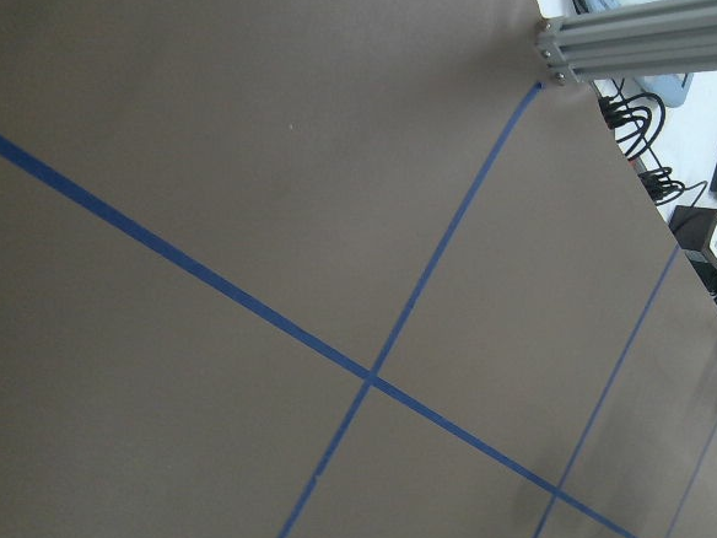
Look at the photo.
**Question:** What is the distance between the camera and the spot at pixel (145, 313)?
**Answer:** ~40.9 cm

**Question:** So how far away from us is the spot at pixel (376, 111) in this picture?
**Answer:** ~48.9 cm

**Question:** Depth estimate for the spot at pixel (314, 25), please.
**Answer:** ~44.1 cm

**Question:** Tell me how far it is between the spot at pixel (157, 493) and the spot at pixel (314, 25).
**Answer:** ~38.3 cm

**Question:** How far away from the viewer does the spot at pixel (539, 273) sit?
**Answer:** ~66.0 cm

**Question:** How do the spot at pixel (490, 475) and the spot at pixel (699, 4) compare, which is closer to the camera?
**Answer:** the spot at pixel (699, 4)

